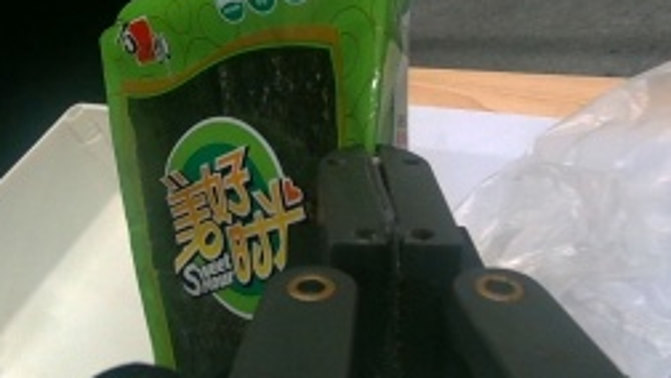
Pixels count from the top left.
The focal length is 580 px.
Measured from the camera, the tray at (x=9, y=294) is 415 millimeters away.
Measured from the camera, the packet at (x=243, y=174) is 149 millimeters away.
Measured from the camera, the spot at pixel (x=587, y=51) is 1323 millimeters away.
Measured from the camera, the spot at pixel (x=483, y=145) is 373 millimeters away.
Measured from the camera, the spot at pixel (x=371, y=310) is 81 millimeters away.
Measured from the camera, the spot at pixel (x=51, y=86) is 1180 millimeters away.
